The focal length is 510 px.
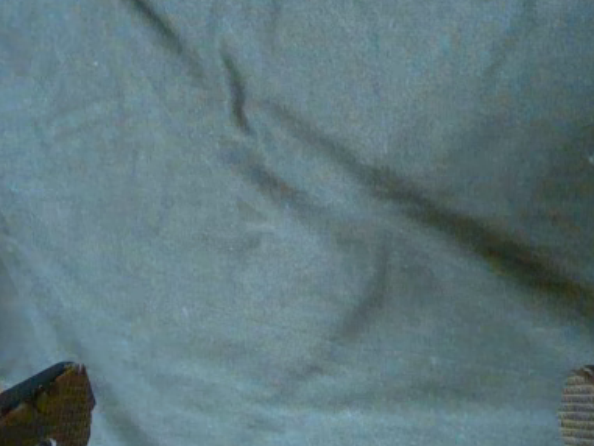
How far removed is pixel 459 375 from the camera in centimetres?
21.6

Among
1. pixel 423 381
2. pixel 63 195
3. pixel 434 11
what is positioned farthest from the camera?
pixel 63 195

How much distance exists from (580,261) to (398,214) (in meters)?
0.070

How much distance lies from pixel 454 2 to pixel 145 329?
0.235 meters

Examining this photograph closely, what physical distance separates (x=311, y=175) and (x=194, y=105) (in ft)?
0.212

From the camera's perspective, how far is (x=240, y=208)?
240 mm

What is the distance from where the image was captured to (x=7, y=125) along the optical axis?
0.296 meters

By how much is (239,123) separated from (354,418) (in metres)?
0.152

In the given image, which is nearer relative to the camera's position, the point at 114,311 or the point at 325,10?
the point at 325,10

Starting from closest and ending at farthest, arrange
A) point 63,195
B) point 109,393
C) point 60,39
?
point 60,39
point 63,195
point 109,393

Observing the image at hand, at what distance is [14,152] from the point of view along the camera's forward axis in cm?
30.1

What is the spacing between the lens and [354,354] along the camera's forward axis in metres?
0.237

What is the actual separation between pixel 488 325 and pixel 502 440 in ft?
0.182

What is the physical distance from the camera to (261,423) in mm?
279

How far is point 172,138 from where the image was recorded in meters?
0.245

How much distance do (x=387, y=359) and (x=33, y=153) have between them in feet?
0.738

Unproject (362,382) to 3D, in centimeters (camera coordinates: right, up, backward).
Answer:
(3.1, -7.5, -24.0)

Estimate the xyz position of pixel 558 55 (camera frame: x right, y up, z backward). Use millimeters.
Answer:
(87, 56, -161)

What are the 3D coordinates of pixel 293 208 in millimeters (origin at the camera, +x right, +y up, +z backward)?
(-1, 7, -227)

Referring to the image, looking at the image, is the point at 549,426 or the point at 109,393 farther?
the point at 109,393

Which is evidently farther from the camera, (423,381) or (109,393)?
(109,393)

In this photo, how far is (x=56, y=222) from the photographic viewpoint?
0.303m

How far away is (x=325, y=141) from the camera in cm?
21.0
